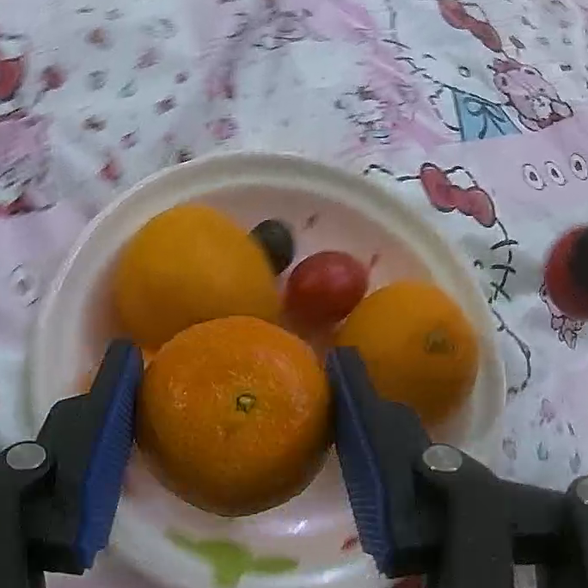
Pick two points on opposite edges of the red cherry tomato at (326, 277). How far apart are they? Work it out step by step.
True span ≈ 3.2 cm
Endpoints: (326, 251), (326, 323)
Span in the image = 323 - 251 = 72 px
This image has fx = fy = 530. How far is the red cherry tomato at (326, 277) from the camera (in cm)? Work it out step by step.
Depth = focal length · true span / span in the image = 530 · 3.2 / 72 = 23.6 cm
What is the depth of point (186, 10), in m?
0.28
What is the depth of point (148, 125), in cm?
24.7
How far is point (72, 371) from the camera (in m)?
0.19
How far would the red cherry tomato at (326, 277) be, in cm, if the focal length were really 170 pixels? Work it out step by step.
Depth = focal length · true span / span in the image = 170 · 3.2 / 72 = 7.6 cm
